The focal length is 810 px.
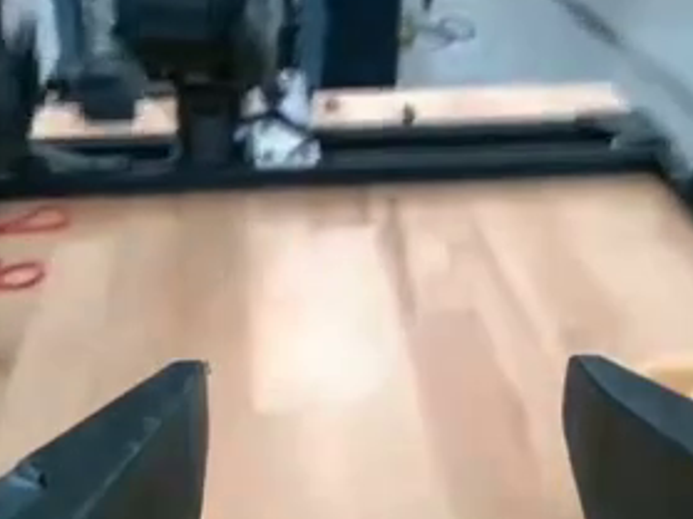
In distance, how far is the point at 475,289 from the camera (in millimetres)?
547

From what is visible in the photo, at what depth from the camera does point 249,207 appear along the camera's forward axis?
24.89 inches

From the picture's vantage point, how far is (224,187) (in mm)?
646

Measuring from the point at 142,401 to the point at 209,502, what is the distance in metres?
0.327

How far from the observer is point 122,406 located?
8.7 cm

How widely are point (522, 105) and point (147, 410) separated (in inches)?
29.00

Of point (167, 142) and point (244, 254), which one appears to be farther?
point (167, 142)

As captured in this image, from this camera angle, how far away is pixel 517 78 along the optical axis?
3.031 meters

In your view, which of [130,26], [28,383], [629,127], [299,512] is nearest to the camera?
[299,512]

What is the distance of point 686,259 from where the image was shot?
580 millimetres

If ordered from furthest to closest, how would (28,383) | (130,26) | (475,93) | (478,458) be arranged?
(475,93), (130,26), (28,383), (478,458)

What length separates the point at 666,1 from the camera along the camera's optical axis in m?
3.861

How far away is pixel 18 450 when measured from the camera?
41.8cm

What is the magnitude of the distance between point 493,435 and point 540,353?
7.9 centimetres

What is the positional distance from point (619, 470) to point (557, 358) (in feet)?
1.353

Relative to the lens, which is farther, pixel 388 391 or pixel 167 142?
pixel 167 142

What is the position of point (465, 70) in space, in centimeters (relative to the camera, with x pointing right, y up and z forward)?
(44.3, 71.0, 306.5)

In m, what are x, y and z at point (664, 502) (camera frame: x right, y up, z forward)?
(0.032, -0.024, 0.083)

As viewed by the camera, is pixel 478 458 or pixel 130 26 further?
pixel 130 26

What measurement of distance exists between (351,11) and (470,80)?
68.7 cm

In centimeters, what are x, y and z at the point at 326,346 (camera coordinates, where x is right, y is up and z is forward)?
(-1.3, -5.3, 49.4)

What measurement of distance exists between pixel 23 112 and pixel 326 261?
260 millimetres

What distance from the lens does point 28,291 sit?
53.2cm
